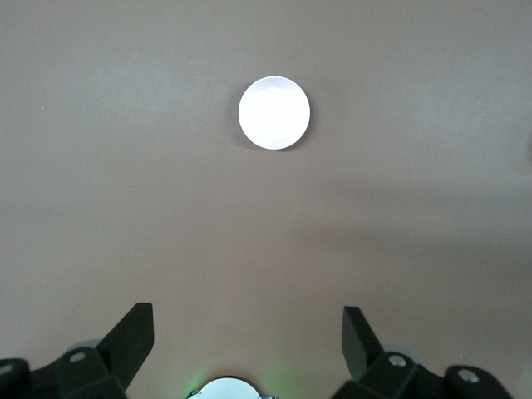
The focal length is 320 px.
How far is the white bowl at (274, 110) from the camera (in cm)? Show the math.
Physical size ~ 12.5 cm
Edges: (274, 76), (274, 149)
Size in the image = 149 - 76 = 73 px
Depth = focal length * physical size / size in the image = 320 * 12.5 / 73 = 54.8 cm
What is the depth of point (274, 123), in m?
0.586
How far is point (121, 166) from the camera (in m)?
0.609
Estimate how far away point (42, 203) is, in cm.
62.5
